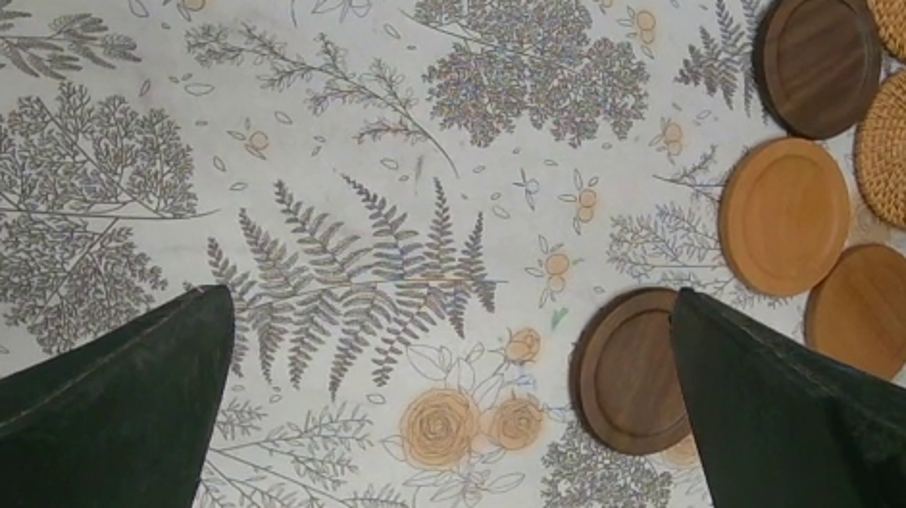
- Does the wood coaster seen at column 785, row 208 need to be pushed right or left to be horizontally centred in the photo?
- left
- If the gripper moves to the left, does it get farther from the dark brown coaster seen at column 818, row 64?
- yes
